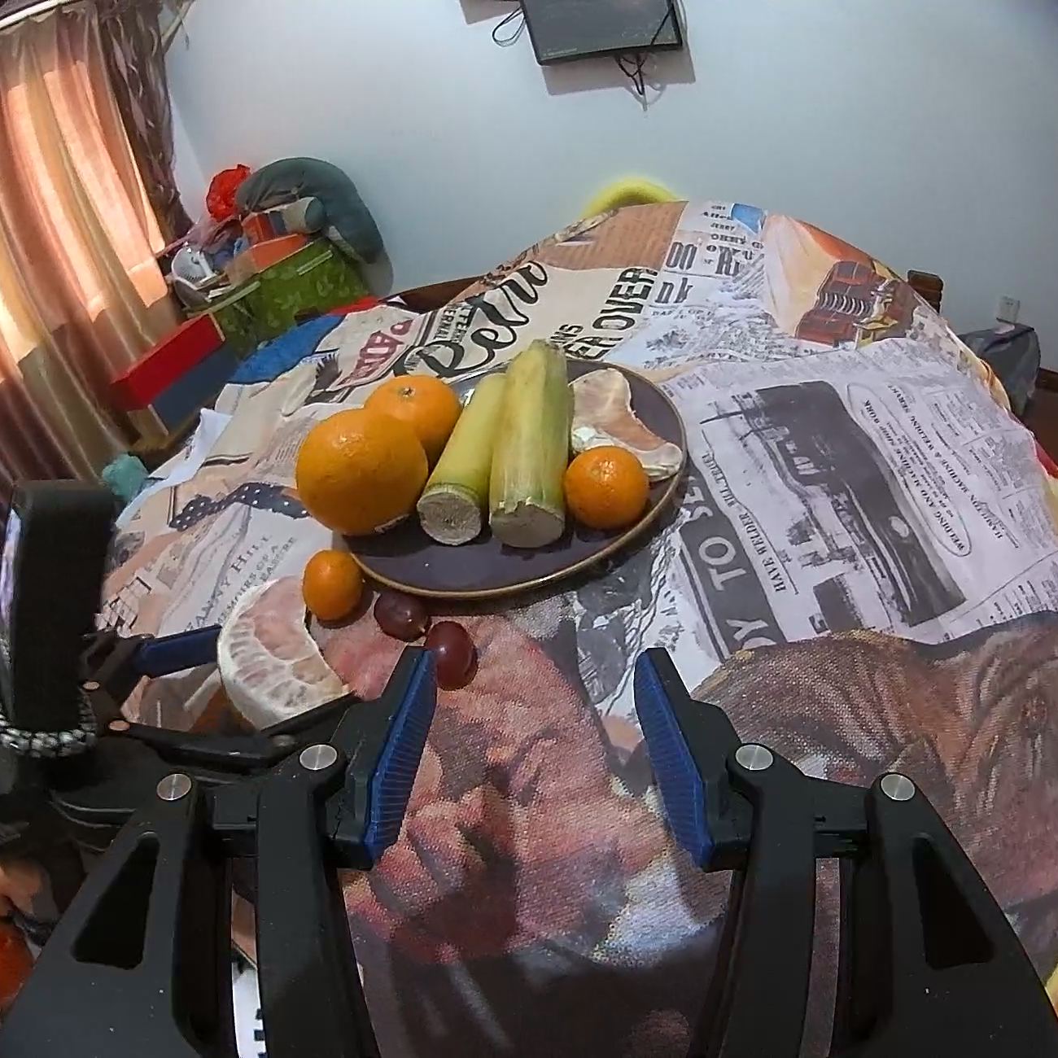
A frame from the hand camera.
For a two-finger grasp, how wide is the small orange at (607, 490)? I need it in cm. Leave out the unit. -> 4
Find the distance between the newspaper-print cloth at (873, 570) and the small orange at (607, 490). I need it in cm. Leave out the unit. -> 13
depth of the newspaper-print cloth
I need it in cm. Leave out the unit. -> 19
Quick one: depth of the small orange at (607, 490)? I need it in cm. Leave out the unit. -> 21
